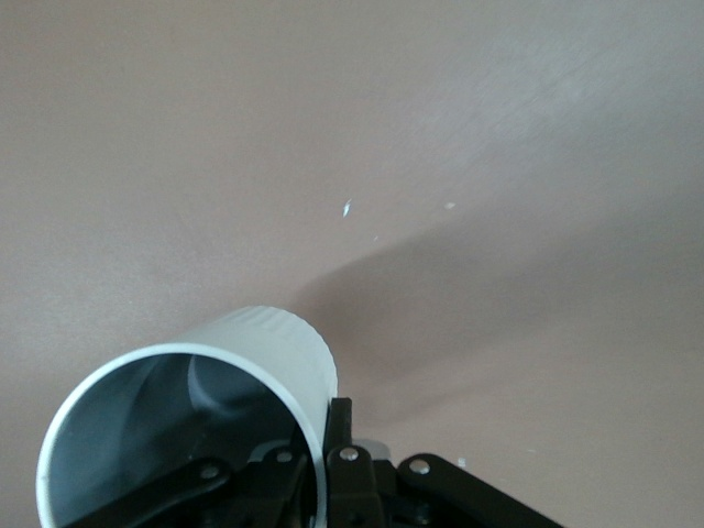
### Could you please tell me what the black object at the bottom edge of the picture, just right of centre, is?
Part of a black gripper

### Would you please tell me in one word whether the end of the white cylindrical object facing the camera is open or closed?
Open

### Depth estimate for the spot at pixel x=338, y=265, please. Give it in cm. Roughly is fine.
26cm or so.

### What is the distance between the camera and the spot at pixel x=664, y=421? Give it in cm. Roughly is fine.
Depth: 26cm.

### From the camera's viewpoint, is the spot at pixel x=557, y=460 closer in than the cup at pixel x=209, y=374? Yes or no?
no

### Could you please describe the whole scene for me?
A white, hollow cylindrical object, which looks like a cup, is held by a black gripper near the bottom of the view. Behind it is a plain beige-brown surface with a soft shadow and a few small pale specks.

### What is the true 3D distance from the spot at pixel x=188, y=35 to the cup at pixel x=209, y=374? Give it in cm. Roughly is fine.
About 20cm apart.

